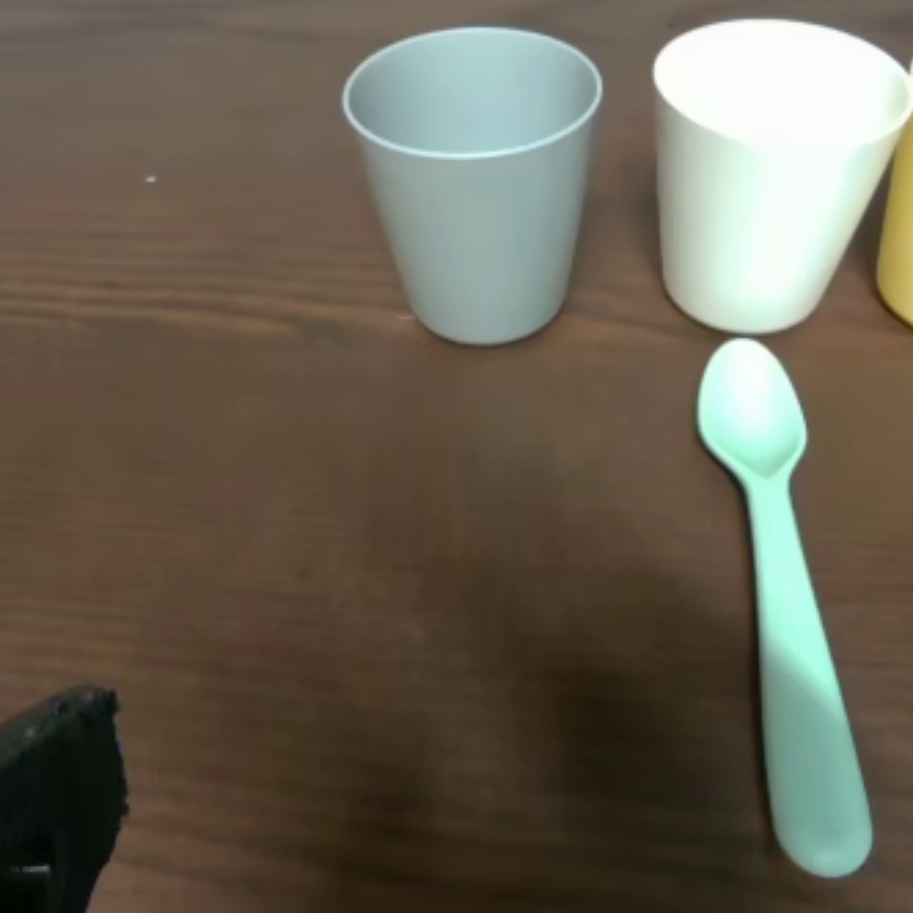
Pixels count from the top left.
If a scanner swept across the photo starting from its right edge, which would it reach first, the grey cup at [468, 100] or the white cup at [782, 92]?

the white cup

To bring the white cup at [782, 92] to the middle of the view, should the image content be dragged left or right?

left

